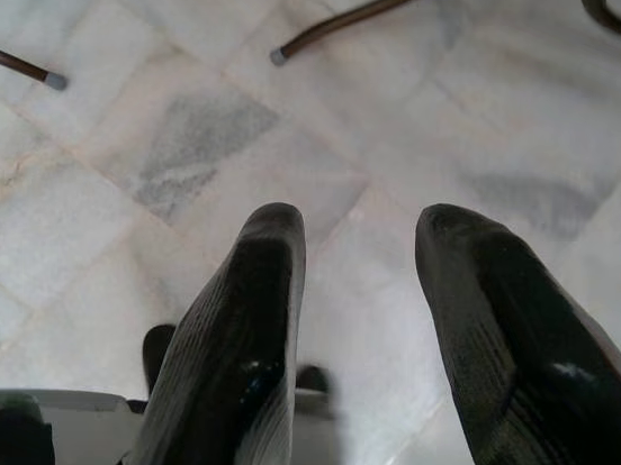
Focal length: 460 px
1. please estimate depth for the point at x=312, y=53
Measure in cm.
75
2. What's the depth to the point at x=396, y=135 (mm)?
708
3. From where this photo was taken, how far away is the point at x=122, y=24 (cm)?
79
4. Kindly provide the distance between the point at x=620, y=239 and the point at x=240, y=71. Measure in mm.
629
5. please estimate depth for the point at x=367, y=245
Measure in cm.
67
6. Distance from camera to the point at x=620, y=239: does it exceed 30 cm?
Yes.
